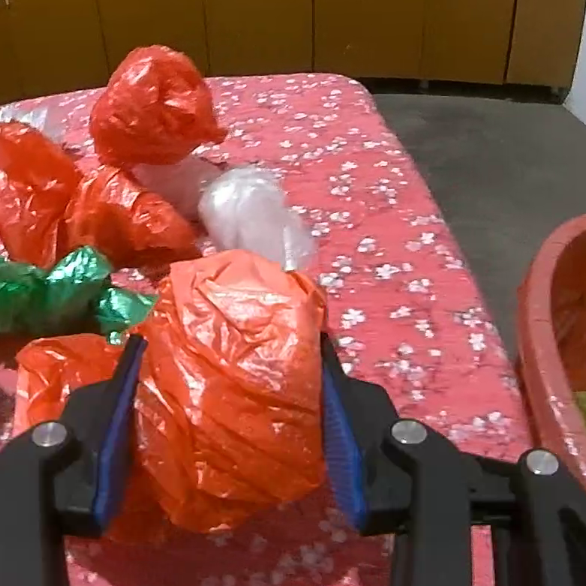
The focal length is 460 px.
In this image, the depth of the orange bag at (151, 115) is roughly 23 cm.
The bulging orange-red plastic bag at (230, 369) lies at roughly 10 cm from the camera.
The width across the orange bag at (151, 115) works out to 7 cm.
